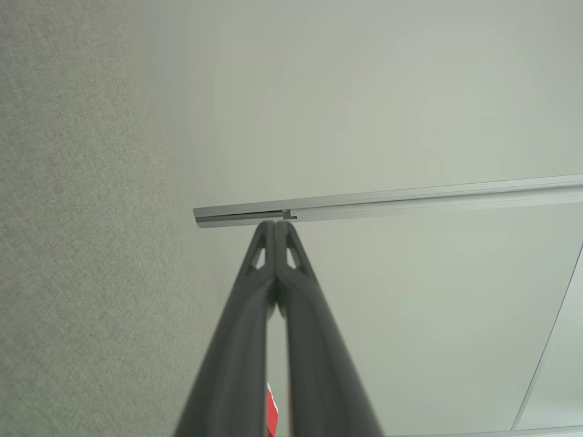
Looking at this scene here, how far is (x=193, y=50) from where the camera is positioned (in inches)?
22.36

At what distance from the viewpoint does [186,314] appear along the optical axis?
34.3 cm

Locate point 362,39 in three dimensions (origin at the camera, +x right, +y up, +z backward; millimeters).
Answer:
(134, 338, -549)

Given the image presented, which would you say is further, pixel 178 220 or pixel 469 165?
pixel 469 165

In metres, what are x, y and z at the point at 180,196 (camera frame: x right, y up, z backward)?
(-0.138, 0.027, -0.366)

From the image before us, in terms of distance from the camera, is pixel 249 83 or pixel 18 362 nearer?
pixel 18 362

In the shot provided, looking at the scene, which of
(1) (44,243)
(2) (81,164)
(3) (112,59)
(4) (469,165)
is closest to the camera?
(1) (44,243)

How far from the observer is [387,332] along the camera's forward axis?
2.753 ft

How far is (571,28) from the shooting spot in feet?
1.720

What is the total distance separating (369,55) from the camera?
560 mm

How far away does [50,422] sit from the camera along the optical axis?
6.48 inches

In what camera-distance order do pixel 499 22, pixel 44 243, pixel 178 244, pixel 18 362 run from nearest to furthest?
pixel 18 362 < pixel 44 243 < pixel 178 244 < pixel 499 22

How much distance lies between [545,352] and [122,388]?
42.50 inches

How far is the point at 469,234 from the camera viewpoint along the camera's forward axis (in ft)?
2.339

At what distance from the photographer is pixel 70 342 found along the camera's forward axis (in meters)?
0.183

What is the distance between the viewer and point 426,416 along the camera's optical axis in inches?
38.37

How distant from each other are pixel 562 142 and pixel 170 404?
83.5 cm

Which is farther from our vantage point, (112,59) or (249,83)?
(249,83)

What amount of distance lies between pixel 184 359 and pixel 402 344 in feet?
2.322

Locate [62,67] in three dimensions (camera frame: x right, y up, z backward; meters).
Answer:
(-0.159, 0.106, -0.194)

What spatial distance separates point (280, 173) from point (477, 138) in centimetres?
42.0

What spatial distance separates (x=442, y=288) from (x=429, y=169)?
321mm

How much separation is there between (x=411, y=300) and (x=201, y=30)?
795 mm
